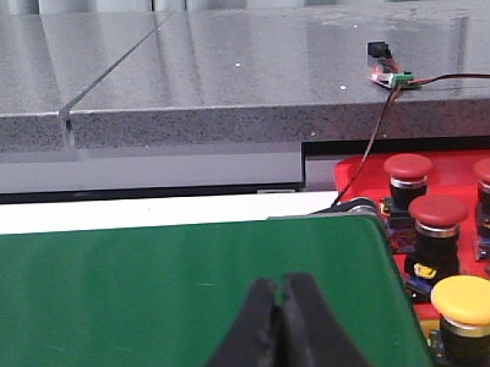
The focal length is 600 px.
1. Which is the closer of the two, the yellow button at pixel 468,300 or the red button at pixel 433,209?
Should be the yellow button.
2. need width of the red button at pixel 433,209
roughly 1.4in
